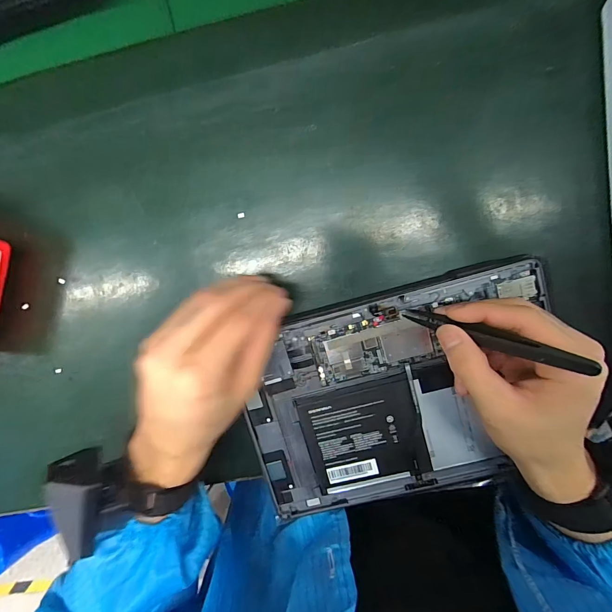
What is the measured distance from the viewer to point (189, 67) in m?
0.29

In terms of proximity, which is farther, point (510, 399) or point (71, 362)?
point (71, 362)

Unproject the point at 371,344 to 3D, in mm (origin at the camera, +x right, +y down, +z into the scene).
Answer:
(54, 32, 288)

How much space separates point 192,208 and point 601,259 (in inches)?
13.80

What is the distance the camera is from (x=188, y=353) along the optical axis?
20.9 centimetres

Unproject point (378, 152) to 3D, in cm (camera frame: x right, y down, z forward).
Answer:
(6.0, -12.9, 29.4)

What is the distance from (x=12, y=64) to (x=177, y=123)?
0.15 metres

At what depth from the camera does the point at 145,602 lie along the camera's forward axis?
0.25 m

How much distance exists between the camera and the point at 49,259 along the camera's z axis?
32.1 cm

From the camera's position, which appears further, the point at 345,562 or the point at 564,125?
the point at 564,125

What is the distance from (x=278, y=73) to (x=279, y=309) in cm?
19.2

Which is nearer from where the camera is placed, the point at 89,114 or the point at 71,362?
the point at 89,114

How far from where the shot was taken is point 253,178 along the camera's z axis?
11.66 inches

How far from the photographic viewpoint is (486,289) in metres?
0.27

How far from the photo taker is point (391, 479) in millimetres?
306

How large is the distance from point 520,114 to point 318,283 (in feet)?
0.71

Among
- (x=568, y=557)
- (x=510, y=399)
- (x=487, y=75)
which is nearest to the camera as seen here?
(x=510, y=399)

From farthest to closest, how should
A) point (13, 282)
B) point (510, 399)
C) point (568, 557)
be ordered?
point (13, 282), point (568, 557), point (510, 399)

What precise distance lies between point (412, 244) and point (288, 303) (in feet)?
0.40

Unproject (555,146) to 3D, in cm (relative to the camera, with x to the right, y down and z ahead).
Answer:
(20.8, -13.4, 29.3)

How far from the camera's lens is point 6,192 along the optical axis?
31.2 centimetres

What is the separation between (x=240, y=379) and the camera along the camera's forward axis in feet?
0.77

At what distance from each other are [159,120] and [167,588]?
1.197 feet
